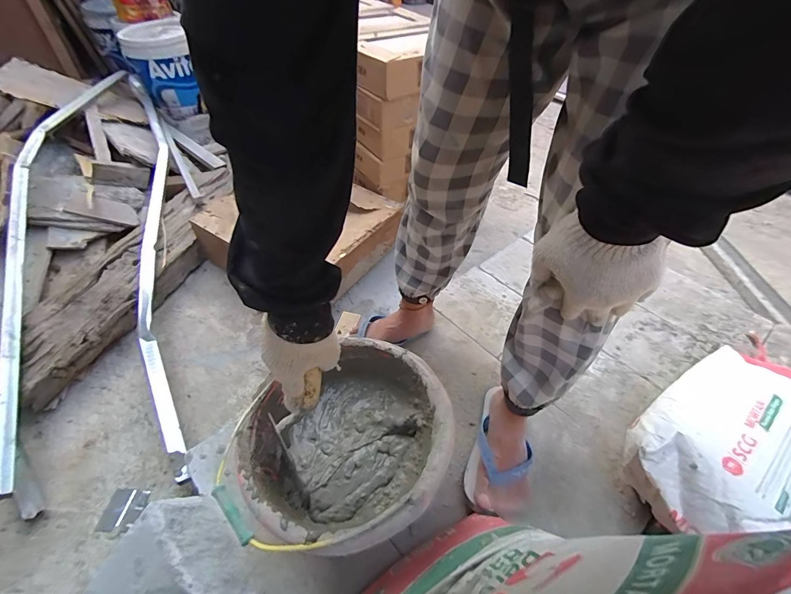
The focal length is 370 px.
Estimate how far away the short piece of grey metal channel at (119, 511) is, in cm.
68.9
